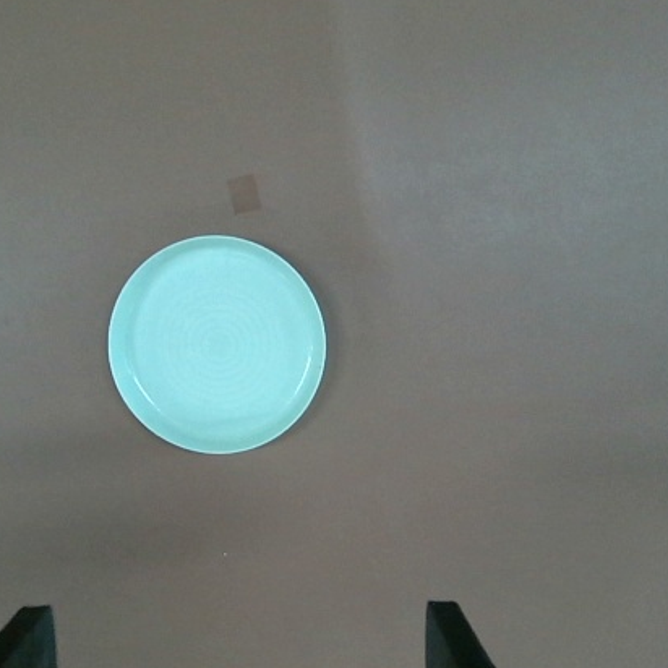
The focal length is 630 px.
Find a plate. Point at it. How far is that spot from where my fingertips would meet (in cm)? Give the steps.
Where the fingertips would meet: pixel (242, 615), depth ~ 16.4 cm
Plate: pixel (218, 346), depth ~ 54.8 cm
Ahead = object depth - fingertip depth = 54.8 - 16.4 = 38.4 cm
Right of the fingertips ~ -4.6 cm
Down from the fingertips ~ -9.0 cm
Total distance = sqrt(ahead**2 + right**2 + down**2) = sqrt(38.4**2 + (-4.6)**2 + (-9.0)**2) = 39.7 cm
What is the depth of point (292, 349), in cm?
54.5
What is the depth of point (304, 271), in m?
0.540
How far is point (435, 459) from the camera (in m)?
0.557
